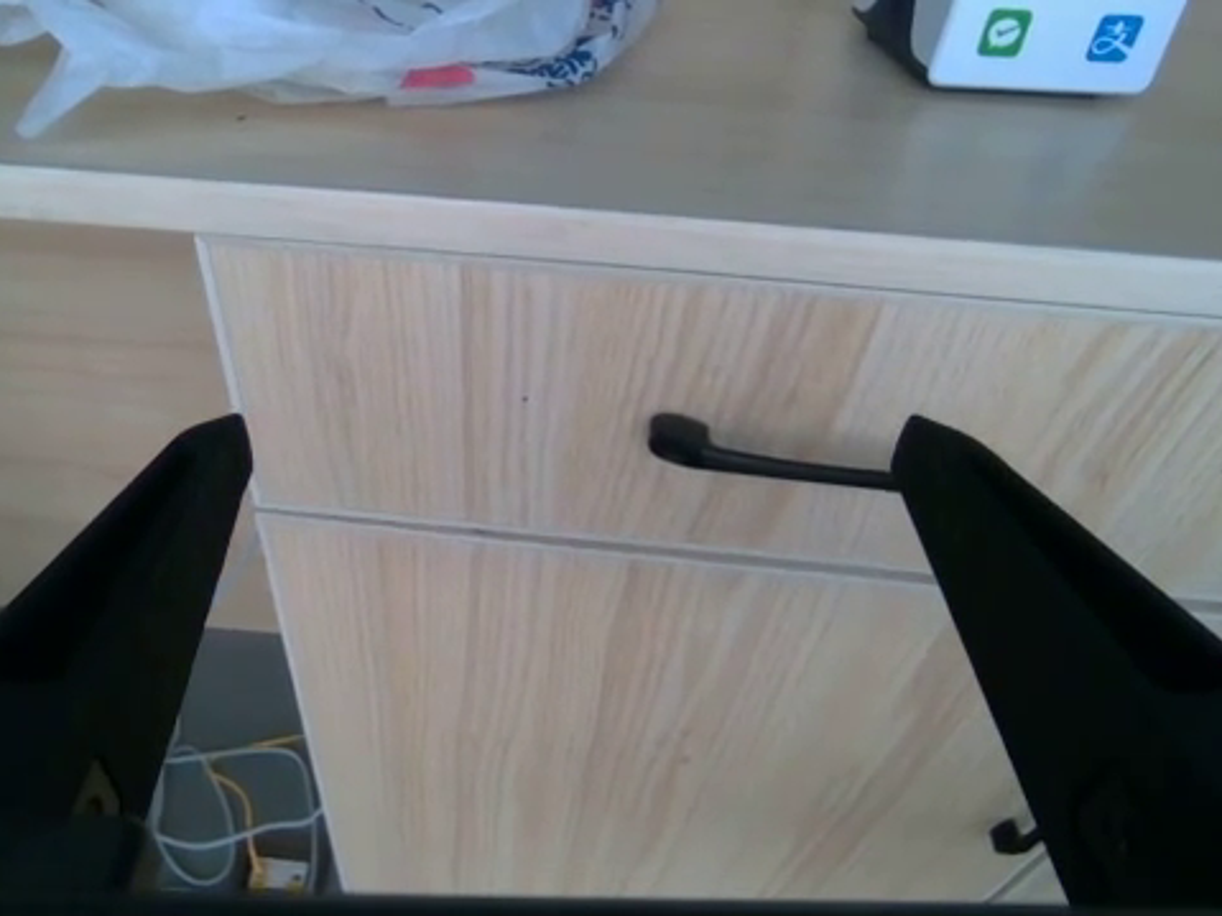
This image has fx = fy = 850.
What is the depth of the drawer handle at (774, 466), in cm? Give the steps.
Physical size ≈ 7.8 cm
Edges: (649, 432), (860, 489)
Apparent size = √((860 - 649)² + (489 - 432)²) = 219 px
Depth = focal length · physical size / apparent size = 850 · 7.8 / 219 = 30.3 cm
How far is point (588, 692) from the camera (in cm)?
44.2
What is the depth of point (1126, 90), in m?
0.35
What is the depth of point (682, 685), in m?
0.43
